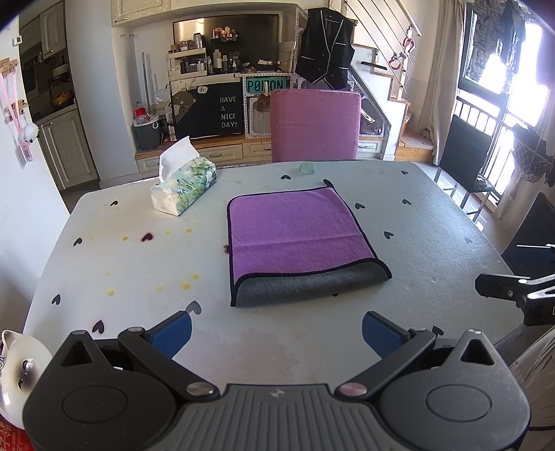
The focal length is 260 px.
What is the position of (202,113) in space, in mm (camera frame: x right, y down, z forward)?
(-621, -1177, 1901)

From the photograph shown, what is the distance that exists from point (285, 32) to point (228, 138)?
3.848 feet

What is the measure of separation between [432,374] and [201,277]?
447 mm

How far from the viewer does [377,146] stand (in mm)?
2367

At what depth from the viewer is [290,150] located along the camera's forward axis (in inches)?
76.25

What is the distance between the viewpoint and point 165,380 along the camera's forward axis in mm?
64

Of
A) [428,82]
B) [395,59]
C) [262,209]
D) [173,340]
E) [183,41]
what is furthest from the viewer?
[428,82]

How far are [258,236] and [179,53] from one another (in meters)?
1.956

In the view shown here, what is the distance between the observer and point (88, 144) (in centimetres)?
171.1

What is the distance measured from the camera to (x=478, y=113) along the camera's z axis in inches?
73.19

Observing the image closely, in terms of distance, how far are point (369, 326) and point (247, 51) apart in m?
2.500

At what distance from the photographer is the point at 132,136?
73.58 inches

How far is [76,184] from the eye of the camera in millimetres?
1960

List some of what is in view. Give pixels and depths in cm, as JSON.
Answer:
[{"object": "black chair", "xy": [465, 156], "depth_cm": 138.9}, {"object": "purple towel", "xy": [295, 229], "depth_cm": 55.5}, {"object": "pink chair", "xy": [314, 125], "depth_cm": 184.7}, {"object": "tissue box", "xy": [183, 189], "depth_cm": 56.4}, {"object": "table", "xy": [434, 236], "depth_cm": 56.0}, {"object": "small round lid", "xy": [307, 168], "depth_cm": 73.6}]

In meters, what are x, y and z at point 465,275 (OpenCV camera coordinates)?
(0.433, 0.052, 0.475)

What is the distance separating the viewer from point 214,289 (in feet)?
1.472

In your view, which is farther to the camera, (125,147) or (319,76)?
(125,147)

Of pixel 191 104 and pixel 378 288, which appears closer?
pixel 378 288
